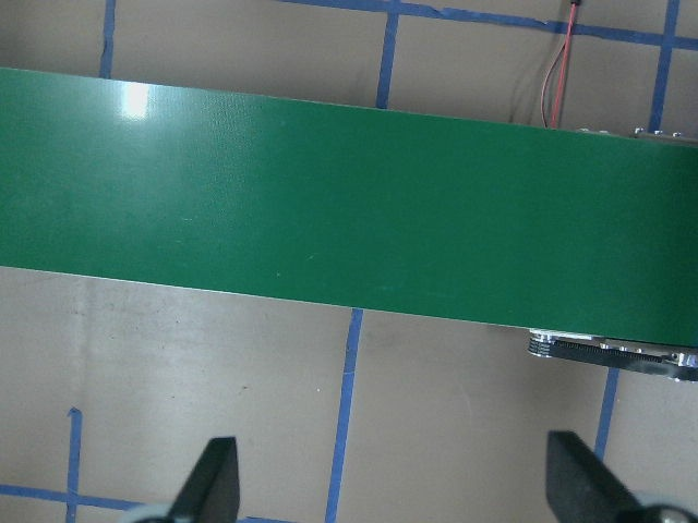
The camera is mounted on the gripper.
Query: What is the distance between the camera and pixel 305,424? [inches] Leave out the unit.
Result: 18.5
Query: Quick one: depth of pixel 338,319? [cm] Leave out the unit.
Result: 45.9
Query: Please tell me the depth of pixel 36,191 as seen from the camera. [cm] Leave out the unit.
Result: 38.3
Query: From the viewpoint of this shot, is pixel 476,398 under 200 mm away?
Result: No.
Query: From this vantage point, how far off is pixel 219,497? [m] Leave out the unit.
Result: 0.127
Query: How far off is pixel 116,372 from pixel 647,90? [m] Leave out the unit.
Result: 0.534
